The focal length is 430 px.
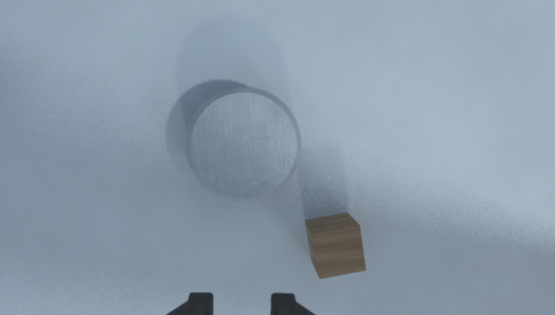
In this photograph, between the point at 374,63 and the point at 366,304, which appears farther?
the point at 366,304

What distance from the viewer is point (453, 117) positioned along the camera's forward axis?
355 millimetres

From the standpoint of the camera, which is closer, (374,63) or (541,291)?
(374,63)

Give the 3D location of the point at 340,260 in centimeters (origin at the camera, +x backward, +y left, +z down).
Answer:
(-32.4, -4.7, 7.7)

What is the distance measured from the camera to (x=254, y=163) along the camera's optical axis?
1.015ft

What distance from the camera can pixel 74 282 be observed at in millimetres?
343

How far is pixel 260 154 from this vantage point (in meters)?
0.309

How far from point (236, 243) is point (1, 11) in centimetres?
25.5

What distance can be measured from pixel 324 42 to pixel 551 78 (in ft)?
0.621

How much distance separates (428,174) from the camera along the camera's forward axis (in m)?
0.360

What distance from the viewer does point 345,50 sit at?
339 millimetres

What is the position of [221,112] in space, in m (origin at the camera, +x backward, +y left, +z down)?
(-0.302, 0.040, -0.032)

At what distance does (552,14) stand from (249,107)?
0.256m

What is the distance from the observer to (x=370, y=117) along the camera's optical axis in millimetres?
349

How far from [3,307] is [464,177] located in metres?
0.396

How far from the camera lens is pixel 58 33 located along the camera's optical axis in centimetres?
31.7
